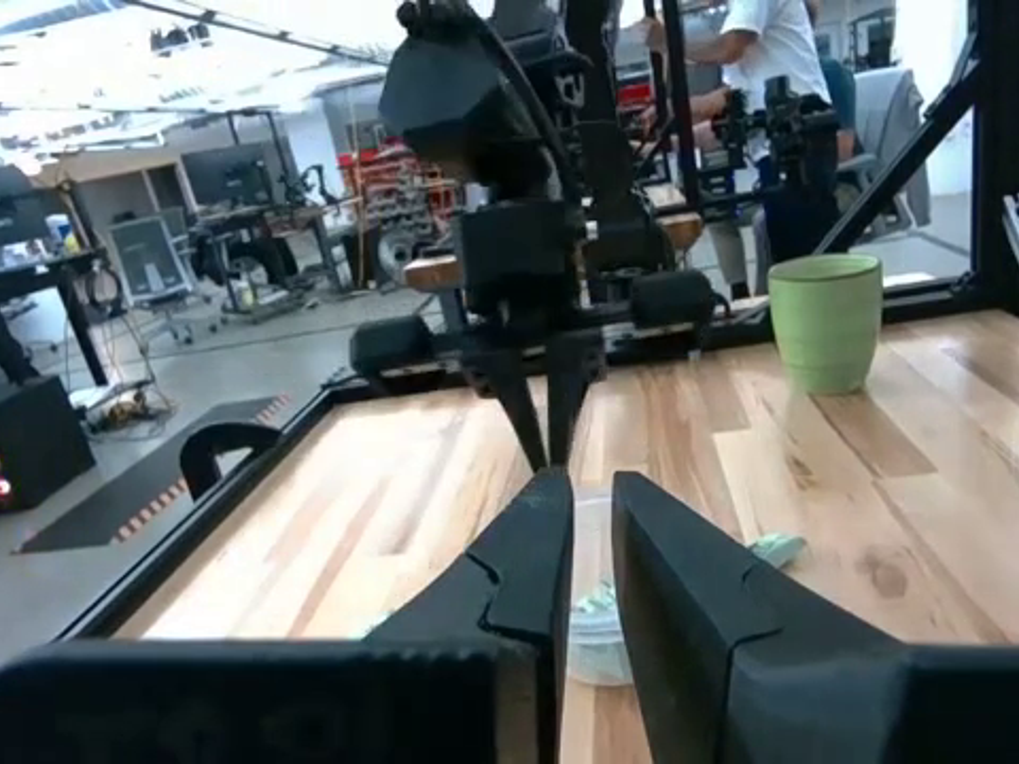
**the opaque green cup broader than 200 mm
Answer yes or no.**
no

**What's the depth to the opaque green cup? (Unit: mm) No need to be exact.**
544 mm

**What is the true length of the opaque green cup, not its size in pixels? (Unit: mm) No need to be exact.**
119 mm

